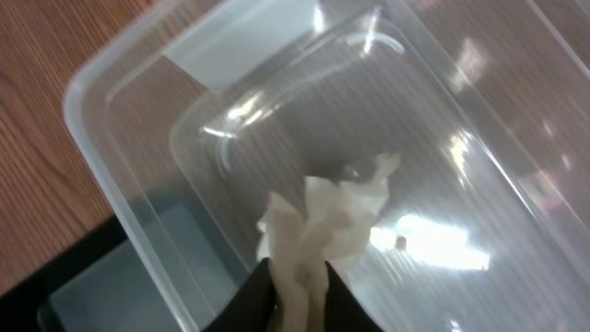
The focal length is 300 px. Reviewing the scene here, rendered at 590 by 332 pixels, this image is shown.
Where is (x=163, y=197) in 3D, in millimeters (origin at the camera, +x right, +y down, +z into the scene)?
(-96, 22, 217)

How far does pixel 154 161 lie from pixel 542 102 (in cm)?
27.3

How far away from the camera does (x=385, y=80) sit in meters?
0.205

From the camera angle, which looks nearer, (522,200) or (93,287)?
(522,200)

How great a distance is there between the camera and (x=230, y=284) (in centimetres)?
20.3

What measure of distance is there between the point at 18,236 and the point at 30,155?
0.066 metres

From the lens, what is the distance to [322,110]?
0.210 m

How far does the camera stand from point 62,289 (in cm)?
23.5

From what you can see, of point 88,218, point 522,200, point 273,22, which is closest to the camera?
point 273,22

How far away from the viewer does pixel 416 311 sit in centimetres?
19.9

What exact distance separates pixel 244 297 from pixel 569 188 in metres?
0.224

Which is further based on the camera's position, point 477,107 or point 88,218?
point 88,218

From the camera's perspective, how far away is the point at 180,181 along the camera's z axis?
22.1cm

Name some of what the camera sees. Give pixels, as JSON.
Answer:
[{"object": "clear tub", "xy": [120, 193]}, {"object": "crumpled napkin", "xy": [327, 217]}]

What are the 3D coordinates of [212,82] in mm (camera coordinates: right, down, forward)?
(-50, -50, 177)

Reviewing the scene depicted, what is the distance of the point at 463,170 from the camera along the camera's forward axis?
19.7cm

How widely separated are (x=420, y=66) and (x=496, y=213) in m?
0.109

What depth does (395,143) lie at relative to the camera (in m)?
0.203
